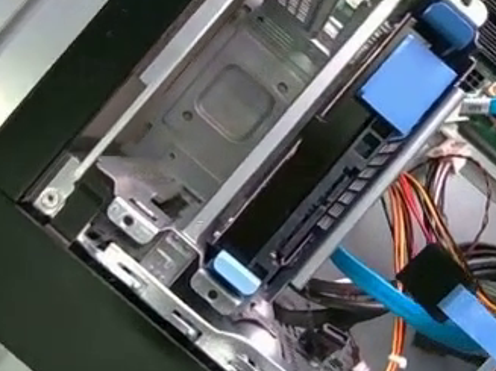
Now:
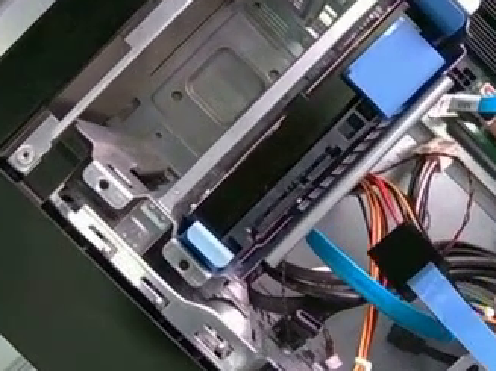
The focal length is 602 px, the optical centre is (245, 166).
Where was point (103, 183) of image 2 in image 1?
[128, 220]
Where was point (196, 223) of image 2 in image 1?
[222, 252]
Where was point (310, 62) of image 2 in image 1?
[323, 84]
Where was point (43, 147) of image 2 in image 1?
[66, 189]
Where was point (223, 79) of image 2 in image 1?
[232, 95]
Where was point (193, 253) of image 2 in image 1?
[221, 283]
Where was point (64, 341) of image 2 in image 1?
out of view
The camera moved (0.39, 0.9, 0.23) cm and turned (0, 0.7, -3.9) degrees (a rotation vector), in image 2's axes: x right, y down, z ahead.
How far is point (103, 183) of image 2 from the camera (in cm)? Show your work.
Match in image 1: (128, 220)
Lens distortion: small
Without the rotation = (128, 220) rotated by (0, -0.7, 3.9) degrees = (117, 212)
Parallax in y = 212 − 183 = 29 px
Pixels from centre = 212 − 166 = 46 px
Depth = (focal length × move down − pixels from centre × move ahead) ÷ parallax = (602 × 0.9 − 46 × 0.23) ÷ 29 = (541.8 − 10.58) ÷ 29 = 531.22 ÷ 29 = 18.3 cm
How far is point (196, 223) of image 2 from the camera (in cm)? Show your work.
Match in image 1: (222, 252)
Lens distortion: small
Without the rotation = (222, 252) rotated by (0, -0.7, 3.9) degrees = (209, 250)
Parallax in y = 250 − 223 = 27 px
Pixels from centre = 250 − 166 = 84 px
Depth = (focal length × move down − pixels from centre × move ahead) ÷ parallax = (602 × 0.9 − 84 × 0.23) ÷ 27 = (541.8 − 19.32) ÷ 27 = 522.48 ÷ 27 = 19.4 cm
